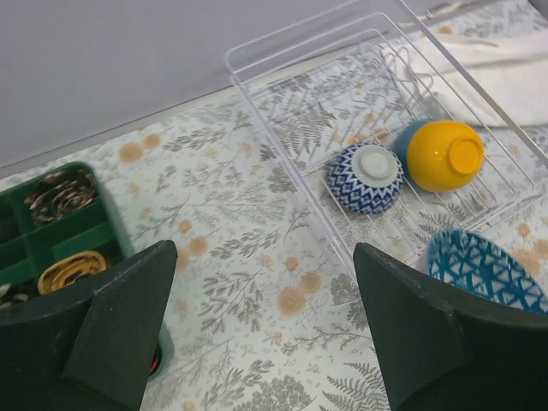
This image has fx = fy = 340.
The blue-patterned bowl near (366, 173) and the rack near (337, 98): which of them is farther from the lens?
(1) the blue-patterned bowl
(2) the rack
2
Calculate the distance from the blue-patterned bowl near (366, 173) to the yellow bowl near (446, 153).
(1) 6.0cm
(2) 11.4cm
2
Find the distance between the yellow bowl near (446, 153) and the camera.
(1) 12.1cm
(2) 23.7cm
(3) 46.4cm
3
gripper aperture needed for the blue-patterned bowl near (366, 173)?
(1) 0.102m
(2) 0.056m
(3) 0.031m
1
